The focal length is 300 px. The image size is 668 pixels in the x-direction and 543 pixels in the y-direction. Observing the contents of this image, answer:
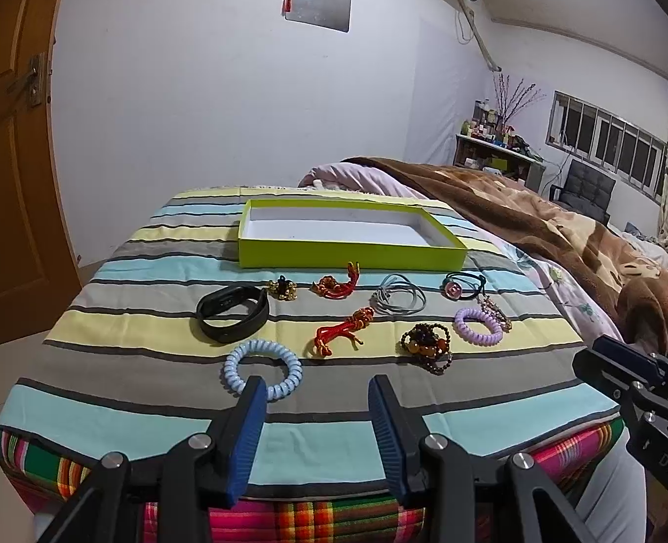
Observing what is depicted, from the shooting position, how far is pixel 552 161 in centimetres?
201.1

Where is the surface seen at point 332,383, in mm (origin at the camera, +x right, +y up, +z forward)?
(-1, -78, 202)

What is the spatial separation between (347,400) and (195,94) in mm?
1386

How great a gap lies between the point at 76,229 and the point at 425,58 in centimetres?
233.5

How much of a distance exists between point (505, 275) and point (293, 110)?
4.549 feet

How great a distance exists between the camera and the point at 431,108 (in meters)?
1.980

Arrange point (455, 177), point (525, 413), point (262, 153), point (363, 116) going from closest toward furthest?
point (525, 413) → point (455, 177) → point (262, 153) → point (363, 116)

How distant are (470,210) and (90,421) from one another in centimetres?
90.8

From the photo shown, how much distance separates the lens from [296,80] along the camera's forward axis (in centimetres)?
131.5

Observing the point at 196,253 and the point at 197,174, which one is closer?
the point at 196,253

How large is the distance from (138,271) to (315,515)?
30.5 centimetres

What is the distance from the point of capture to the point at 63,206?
2.953 feet

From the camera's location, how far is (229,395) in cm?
17.9

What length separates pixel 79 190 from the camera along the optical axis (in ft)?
3.035

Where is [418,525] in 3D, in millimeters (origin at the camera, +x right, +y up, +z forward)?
(52, -141, 121)

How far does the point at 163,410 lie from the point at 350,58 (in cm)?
182.0

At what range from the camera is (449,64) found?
1859 millimetres

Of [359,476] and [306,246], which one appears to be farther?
[306,246]

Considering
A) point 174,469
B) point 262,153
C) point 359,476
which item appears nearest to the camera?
point 174,469

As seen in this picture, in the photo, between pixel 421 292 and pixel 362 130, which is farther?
pixel 362 130

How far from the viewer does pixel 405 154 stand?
6.705 feet

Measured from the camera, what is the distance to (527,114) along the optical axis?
2.049 meters

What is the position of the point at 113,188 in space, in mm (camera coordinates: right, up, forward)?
(-949, 394, 1033)
